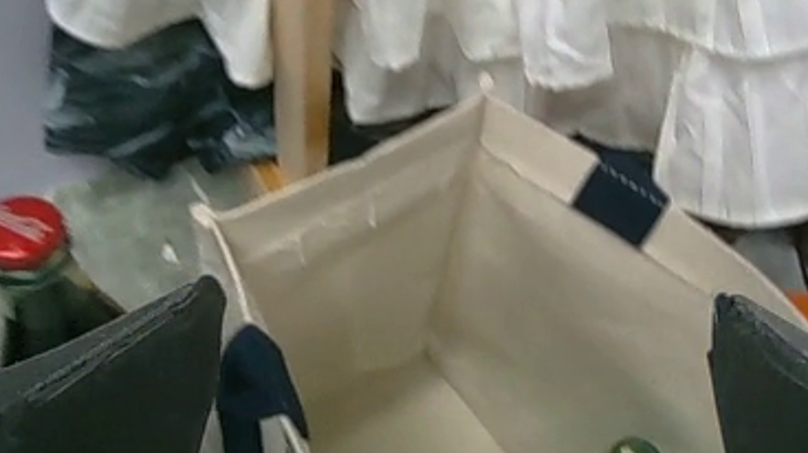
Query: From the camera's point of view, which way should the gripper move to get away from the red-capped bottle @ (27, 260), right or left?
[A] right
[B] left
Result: [A]
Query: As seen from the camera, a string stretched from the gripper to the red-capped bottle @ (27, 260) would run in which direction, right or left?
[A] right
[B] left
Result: [B]
